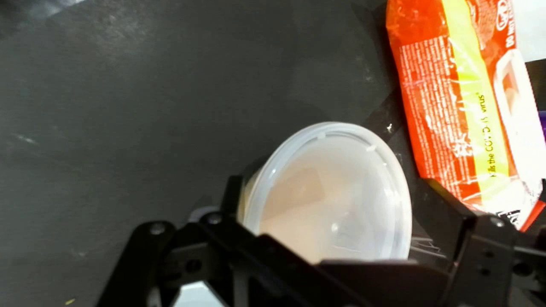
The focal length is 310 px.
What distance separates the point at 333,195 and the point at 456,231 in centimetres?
9.2

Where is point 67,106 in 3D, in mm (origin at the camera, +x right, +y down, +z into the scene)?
(-97, -22, 148)

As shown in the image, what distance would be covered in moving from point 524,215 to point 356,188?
0.192m

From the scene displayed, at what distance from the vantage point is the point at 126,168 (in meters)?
0.163

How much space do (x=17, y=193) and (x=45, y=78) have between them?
5.4 centimetres

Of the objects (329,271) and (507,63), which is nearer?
(329,271)

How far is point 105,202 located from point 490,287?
0.528 ft

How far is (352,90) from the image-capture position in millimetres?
243

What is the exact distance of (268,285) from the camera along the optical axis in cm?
8.1

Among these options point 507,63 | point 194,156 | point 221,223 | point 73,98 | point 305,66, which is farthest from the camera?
point 507,63

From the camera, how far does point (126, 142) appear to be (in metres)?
0.162

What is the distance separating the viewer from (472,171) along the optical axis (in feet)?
0.857

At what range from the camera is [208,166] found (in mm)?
185

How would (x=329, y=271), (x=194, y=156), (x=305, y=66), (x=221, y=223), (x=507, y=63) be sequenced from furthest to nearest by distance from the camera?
1. (x=507, y=63)
2. (x=305, y=66)
3. (x=194, y=156)
4. (x=221, y=223)
5. (x=329, y=271)

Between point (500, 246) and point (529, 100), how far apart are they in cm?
23.6

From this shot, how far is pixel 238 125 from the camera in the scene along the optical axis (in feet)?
0.636

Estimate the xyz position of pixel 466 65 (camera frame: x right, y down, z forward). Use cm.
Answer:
(13.9, -6.4, 22.6)

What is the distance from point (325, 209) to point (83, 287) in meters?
0.143

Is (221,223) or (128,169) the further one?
(128,169)

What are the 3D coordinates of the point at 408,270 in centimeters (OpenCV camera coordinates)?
(4.0, 3.4, 9.2)

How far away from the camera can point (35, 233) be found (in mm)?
144

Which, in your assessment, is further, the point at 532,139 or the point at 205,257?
the point at 532,139

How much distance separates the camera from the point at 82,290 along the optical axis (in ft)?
0.509
